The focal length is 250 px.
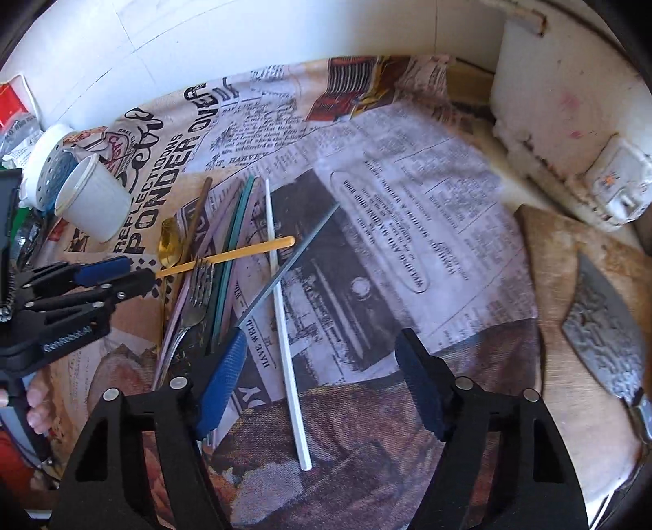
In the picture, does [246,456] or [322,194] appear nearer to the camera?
[246,456]

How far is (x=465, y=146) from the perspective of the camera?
0.719 feet

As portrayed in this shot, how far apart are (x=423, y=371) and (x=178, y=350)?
185 millimetres

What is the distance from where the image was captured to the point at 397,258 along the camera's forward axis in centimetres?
18.1

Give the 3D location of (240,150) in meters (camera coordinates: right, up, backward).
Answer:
(-0.093, 0.139, -0.262)

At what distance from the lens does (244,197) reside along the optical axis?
220 millimetres

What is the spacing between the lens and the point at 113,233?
0.817 feet

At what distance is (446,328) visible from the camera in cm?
15.5

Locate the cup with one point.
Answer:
[94,200]

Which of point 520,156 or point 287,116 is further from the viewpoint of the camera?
point 287,116

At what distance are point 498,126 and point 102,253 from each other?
1.676 ft

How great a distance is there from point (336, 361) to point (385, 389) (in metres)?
0.038

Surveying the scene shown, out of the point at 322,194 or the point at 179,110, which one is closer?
the point at 322,194

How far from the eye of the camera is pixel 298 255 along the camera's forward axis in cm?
19.2

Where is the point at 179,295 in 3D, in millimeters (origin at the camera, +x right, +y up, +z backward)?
(-119, -22, -191)

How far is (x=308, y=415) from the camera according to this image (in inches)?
5.81

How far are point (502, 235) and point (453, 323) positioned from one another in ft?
0.297

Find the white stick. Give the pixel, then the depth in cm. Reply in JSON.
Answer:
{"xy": [282, 326], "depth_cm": 17.0}

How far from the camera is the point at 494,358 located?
135 millimetres
